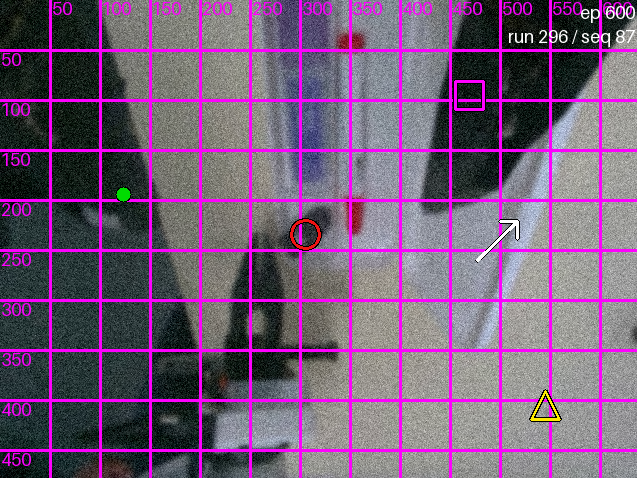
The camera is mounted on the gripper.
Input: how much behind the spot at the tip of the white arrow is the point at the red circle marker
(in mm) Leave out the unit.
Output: 106
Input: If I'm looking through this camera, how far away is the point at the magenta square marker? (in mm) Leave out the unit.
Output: 71
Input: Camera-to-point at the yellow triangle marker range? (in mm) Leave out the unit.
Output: 441
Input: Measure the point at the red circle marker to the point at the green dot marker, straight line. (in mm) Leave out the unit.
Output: 190
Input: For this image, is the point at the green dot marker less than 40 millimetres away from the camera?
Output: No.
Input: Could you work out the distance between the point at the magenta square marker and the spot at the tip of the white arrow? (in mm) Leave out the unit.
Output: 114
